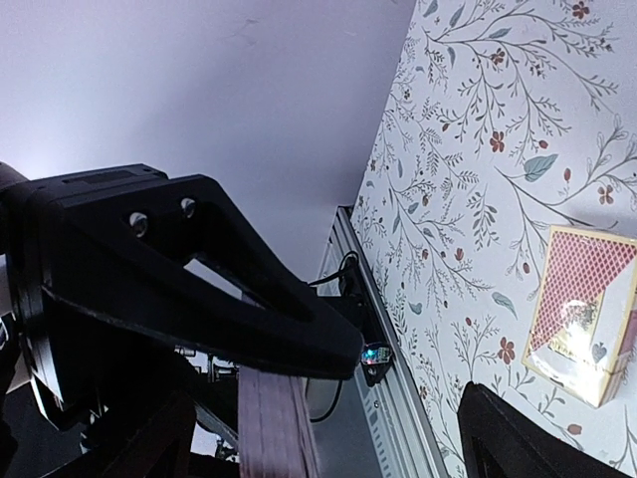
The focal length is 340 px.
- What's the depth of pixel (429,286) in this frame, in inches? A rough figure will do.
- 13in
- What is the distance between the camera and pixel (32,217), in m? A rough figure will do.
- 0.06m
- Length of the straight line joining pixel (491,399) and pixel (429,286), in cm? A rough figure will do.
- 26cm
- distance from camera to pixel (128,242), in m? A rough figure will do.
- 0.07m
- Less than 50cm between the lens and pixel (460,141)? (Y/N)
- Y
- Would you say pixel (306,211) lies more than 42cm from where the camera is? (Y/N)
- Y
